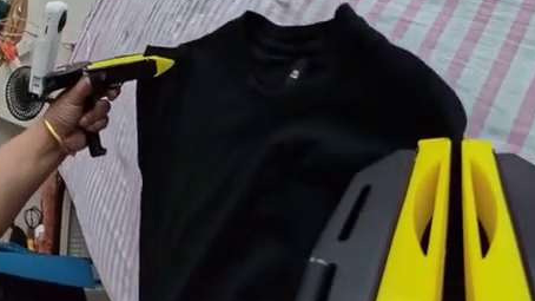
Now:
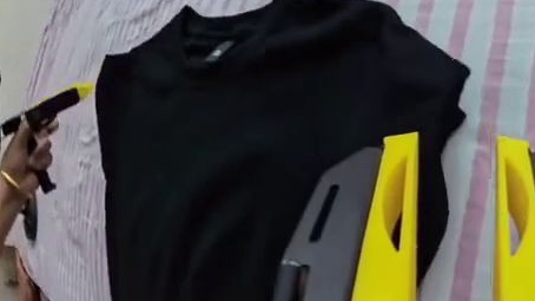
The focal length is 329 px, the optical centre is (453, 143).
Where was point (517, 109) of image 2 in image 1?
out of view
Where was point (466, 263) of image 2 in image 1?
out of view
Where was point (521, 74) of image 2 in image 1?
out of view
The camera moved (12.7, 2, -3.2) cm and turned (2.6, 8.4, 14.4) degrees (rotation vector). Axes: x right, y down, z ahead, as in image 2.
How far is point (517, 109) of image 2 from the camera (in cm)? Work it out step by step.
In image 1: out of view, so can't triangulate
Depth ≈ 25.1 cm
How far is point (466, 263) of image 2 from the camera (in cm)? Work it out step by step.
In image 1: out of view, so can't triangulate
Depth ≈ 23.5 cm
